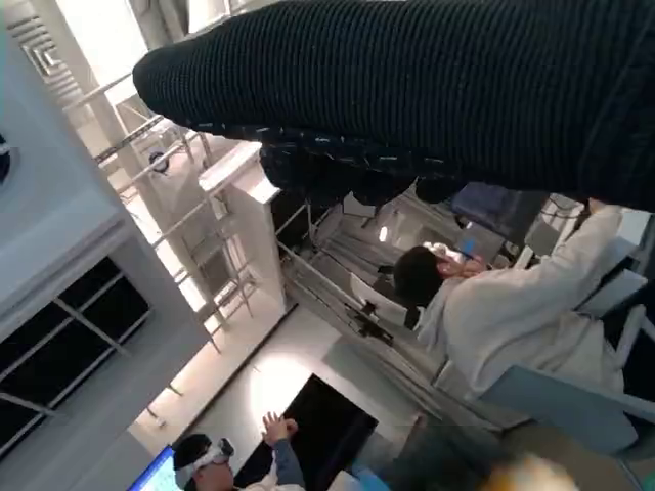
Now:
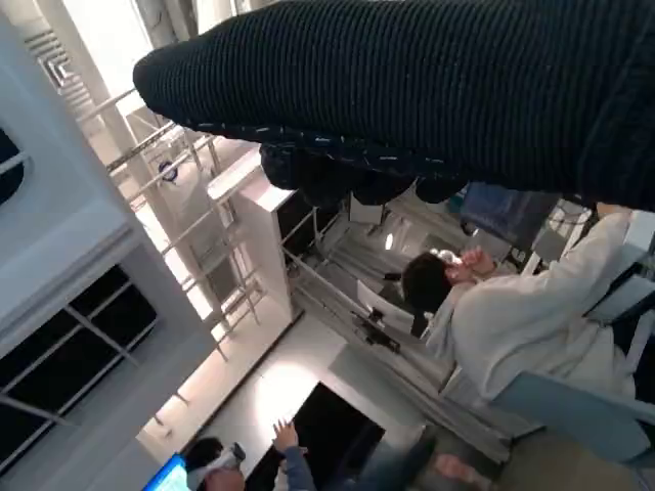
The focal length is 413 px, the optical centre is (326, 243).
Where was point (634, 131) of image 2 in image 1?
on the gripper
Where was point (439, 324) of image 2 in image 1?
[431, 317]
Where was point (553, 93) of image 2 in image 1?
on the gripper
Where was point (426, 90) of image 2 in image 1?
on the gripper
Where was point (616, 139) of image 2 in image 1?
on the gripper
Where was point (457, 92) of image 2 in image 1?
on the gripper
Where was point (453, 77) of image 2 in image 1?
on the gripper
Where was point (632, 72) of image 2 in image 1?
on the gripper
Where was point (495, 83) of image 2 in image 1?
on the gripper
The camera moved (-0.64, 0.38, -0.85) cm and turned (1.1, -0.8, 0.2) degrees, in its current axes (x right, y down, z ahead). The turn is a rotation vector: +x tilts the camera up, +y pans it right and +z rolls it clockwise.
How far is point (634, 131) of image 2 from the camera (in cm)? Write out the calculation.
In image 1: it moves with the camera, so can't triangulate
Depth by eye: about 5.2 cm
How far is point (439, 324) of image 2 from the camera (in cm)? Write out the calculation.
In image 1: (431, 317)
Lens distortion: small
With the camera's turn undone = (431, 317) rotated by (-1.1, 0.8, -0.2) degrees = (438, 325)
Disparity in x = 438 - 439 = -1 px, too small to triangulate
Depth by eye: about 119.2 cm
